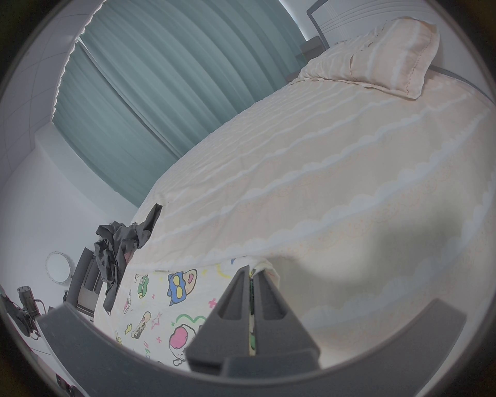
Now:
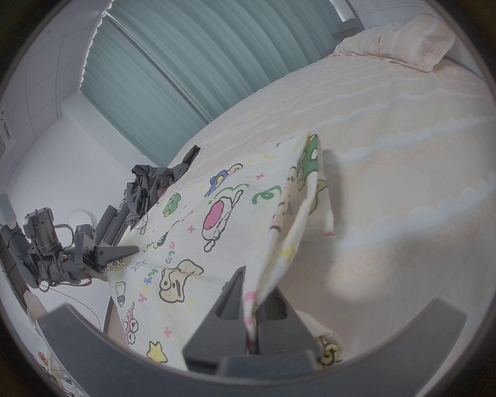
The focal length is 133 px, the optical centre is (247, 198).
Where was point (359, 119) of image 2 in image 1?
[335, 240]
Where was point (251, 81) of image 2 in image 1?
[218, 112]
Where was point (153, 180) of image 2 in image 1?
[118, 244]
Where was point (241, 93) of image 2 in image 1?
[209, 125]
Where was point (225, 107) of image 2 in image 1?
[193, 141]
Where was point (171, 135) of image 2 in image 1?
[142, 171]
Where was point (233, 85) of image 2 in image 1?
[200, 118]
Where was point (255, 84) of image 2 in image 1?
[222, 115]
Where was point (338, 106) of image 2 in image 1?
[306, 195]
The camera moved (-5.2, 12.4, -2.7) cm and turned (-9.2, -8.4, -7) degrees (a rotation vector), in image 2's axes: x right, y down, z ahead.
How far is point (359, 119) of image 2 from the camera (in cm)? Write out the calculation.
Match in image 1: (335, 240)
Lens distortion: too large to triangulate
Estimated depth ≈ 11.6 cm
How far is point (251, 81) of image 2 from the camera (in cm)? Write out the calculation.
Match in image 1: (218, 112)
Lens distortion: too large to triangulate
Estimated depth ≈ 106.7 cm
